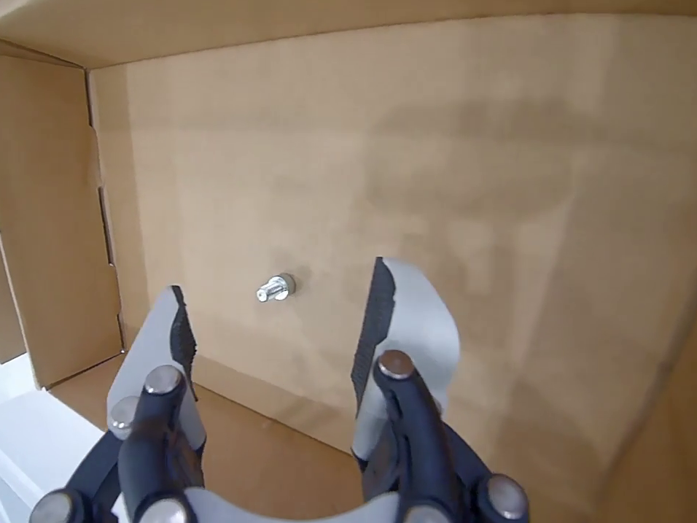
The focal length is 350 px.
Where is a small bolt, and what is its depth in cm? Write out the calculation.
Pixel: (275, 289)
Endpoints: (257, 298), (295, 279)
Apparent size = √((295 - 257)² + (298 - 279)²) = 42 px
Actual size ≈ 2.1 cm
Depth = focal length · actual size / apparent size = 350 · 2.1 / 42 = 17.5 cm
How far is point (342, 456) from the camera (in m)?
0.195
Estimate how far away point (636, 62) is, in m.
0.091
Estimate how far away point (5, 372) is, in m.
0.477
